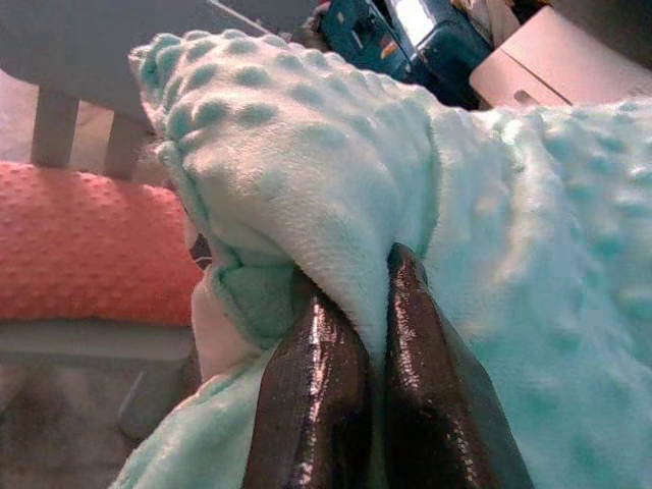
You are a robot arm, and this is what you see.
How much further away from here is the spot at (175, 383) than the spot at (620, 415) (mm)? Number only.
534

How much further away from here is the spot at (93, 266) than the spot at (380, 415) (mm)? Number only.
423

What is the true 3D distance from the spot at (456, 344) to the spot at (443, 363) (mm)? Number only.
6

